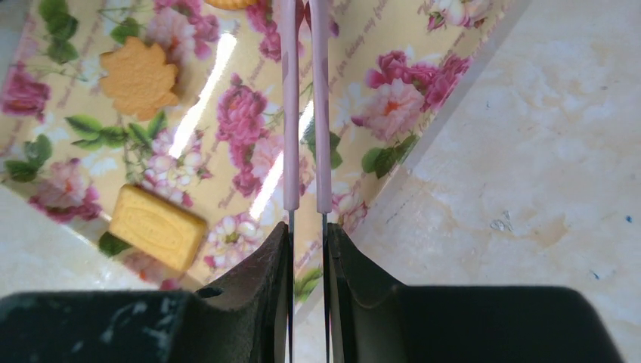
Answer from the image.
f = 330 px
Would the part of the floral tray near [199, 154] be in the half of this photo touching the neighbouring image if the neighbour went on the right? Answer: No.
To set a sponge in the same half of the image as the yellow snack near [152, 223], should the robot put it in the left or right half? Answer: Left.
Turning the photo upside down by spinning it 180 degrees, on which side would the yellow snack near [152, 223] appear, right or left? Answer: Right.
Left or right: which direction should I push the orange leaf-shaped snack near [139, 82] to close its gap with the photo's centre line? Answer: Right.
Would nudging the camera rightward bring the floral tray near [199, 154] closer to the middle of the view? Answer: No.
